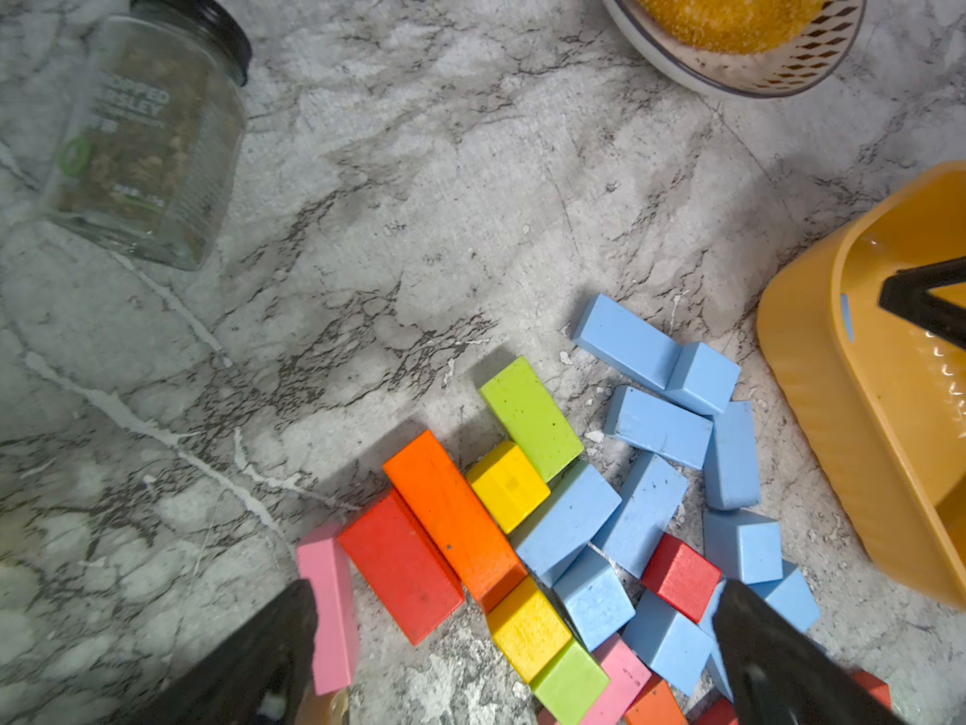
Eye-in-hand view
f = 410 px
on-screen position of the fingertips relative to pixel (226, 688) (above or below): above
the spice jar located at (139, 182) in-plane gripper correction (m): 0.142 left and 0.078 up
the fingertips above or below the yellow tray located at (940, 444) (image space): below
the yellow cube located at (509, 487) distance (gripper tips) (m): 0.098
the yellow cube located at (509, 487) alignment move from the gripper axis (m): 0.001 right and 0.046 down
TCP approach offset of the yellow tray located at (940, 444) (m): 0.176
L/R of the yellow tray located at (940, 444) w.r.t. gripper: right
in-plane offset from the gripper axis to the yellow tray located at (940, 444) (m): 0.314 right and 0.090 down
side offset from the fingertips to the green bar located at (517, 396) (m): 0.005 right
